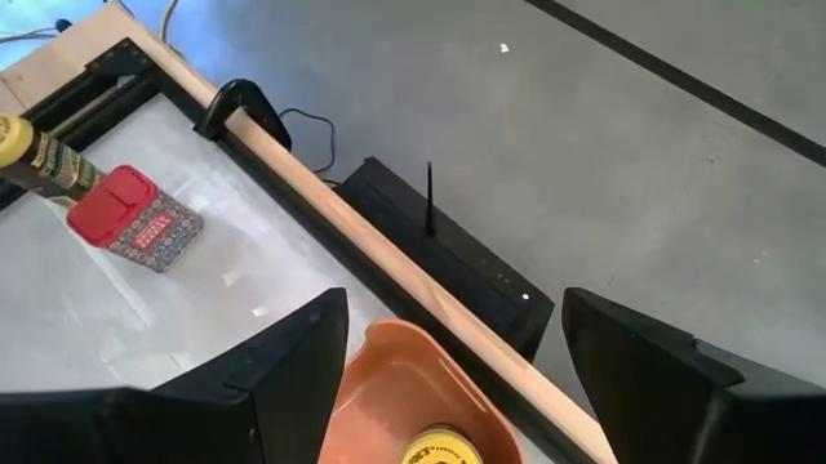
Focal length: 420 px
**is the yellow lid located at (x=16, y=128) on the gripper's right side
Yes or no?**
no

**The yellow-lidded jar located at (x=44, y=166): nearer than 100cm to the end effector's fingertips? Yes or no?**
yes

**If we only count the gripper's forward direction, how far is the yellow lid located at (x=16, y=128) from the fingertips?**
approx. 250mm

